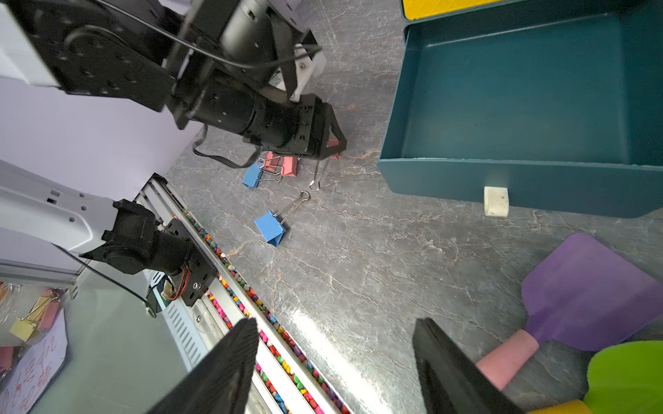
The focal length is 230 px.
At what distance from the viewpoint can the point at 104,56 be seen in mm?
158

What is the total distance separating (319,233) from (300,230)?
1.33 inches

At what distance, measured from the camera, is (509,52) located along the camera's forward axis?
25.3 cm

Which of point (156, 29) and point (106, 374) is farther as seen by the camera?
point (106, 374)

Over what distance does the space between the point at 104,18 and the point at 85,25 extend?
0.01 meters

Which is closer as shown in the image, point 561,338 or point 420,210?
point 561,338

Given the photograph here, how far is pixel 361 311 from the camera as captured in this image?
0.942ft

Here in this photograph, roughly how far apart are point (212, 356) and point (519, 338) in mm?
259

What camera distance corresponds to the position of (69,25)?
0.486 ft

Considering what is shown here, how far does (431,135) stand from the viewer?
0.28m

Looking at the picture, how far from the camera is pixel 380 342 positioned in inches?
10.48

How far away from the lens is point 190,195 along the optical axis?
1.708 feet

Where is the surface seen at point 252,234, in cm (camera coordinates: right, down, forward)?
(-13.9, 5.4, 40.4)

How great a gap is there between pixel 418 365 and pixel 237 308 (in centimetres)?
34.0

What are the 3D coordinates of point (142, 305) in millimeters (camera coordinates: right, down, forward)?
(-361, 184, 440)

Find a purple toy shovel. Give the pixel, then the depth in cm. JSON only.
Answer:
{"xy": [588, 294], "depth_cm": 20.6}

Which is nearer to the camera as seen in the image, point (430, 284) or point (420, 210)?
point (430, 284)

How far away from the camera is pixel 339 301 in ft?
0.99

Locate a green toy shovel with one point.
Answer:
(628, 375)
